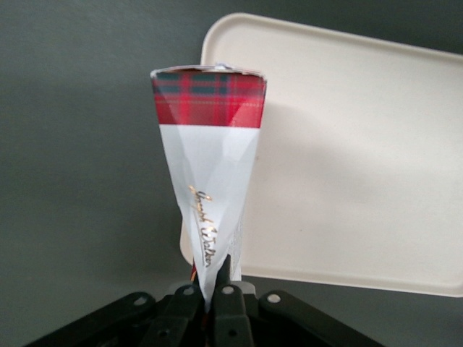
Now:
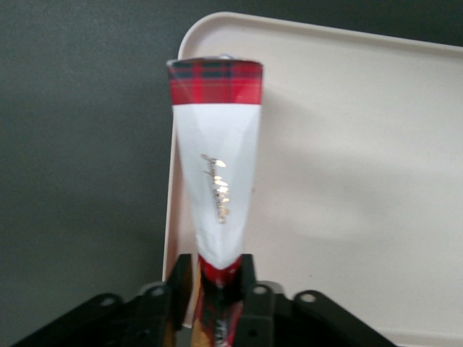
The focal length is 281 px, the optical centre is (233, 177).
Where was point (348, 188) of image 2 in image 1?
[333, 159]
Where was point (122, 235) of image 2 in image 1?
[149, 193]
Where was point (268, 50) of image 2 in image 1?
[274, 44]
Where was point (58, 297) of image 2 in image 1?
[94, 243]
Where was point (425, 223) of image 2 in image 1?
[393, 189]
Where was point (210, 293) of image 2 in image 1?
moved
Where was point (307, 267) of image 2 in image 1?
[299, 223]
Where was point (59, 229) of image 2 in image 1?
[98, 186]
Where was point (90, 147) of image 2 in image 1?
[126, 118]
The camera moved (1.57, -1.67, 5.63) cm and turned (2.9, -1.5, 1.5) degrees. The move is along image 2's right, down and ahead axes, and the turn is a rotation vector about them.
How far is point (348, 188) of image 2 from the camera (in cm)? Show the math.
Same point in image 1: (333, 159)
Lens distortion: small
Corrected for the turn = (333, 159) rotated by (-2.9, 1.5, -1.5) degrees = (341, 170)
Shift in y = 170 - 188 = -18 px
Pixels from centre = 170 - 177 = -7 px
Depth = (focal length * move down - pixels from centre * move ahead) / shift = (281 * (-1.67) - (-7) * 5.63) / (-18) = (-469.27 - (-39.41)) / (-18) = -429.86 / (-18) = 23.9 cm
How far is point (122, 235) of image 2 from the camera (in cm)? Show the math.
Same point in image 1: (149, 193)
Lens distortion: small
Corrected for the turn = (149, 193) rotated by (-2.9, 1.5, -1.5) degrees = (157, 209)
Shift in x = 157 - 122 = 35 px
Pixels from centre = 157 - 233 = -76 px
Depth = (focal length * move right - pixels from centre * move ahead) / shift = (281 * 1.57 - (-76) * 5.63) / 35 = (441.17 - (-427.88)) / 35 = 869.05 / 35 = 24.8 cm
